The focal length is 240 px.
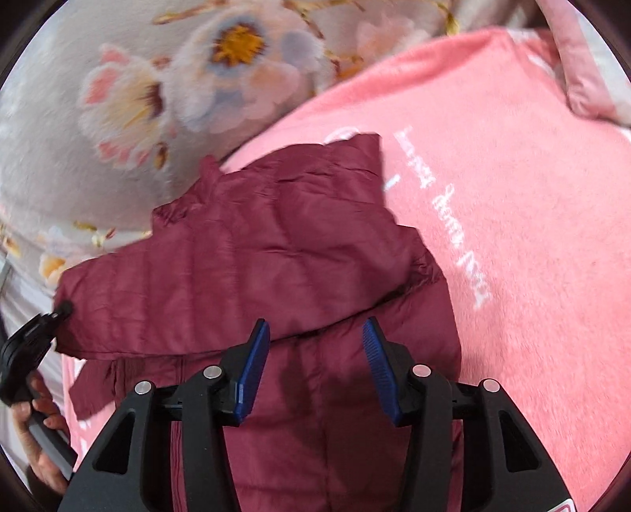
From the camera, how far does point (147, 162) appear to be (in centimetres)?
28.6

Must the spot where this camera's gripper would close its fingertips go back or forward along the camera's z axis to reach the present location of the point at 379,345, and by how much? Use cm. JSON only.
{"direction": "back", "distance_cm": 3.7}

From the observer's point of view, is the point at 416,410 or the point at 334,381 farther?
the point at 334,381

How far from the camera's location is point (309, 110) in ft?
1.025

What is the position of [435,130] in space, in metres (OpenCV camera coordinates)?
(0.121, -0.137, 0.201)

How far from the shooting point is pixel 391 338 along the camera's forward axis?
0.128 metres

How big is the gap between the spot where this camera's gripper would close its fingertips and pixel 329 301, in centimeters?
2.0

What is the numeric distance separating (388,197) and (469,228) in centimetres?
7.5

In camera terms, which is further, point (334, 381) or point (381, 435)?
point (334, 381)

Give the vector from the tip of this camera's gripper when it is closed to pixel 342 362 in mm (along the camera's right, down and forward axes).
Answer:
(14, 22, 6)

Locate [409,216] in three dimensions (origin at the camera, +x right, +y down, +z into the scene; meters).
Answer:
(0.071, -0.036, 0.177)

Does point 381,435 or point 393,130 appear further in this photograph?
point 393,130

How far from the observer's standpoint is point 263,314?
0.153 m

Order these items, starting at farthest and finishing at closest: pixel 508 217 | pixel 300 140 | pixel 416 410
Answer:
pixel 300 140 → pixel 508 217 → pixel 416 410

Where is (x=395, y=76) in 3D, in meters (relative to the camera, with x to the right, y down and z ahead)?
(0.111, -0.267, 0.258)

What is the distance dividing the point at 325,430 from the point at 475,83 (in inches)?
15.63

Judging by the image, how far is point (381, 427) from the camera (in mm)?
103

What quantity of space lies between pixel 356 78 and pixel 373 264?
0.311 metres

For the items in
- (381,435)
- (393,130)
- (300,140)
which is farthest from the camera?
(300,140)

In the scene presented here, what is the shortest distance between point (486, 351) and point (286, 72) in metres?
0.374

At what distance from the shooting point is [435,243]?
0.514ft

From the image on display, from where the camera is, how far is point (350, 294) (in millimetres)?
138

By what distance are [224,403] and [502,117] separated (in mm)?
312

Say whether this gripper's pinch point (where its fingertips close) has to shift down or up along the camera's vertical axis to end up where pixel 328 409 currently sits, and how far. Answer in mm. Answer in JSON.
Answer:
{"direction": "down", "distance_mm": 48}

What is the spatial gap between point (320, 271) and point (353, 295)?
0.026 m

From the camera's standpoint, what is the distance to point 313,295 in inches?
5.75

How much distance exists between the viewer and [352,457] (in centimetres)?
10.1
